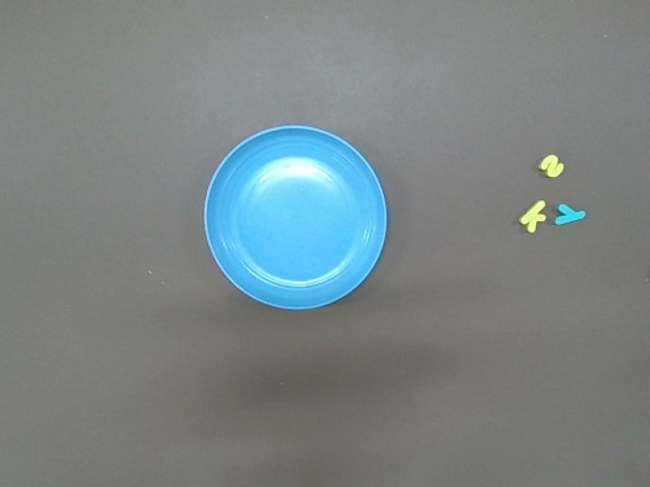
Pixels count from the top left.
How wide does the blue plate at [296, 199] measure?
19.7 centimeters

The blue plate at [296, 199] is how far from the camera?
56.5 centimeters

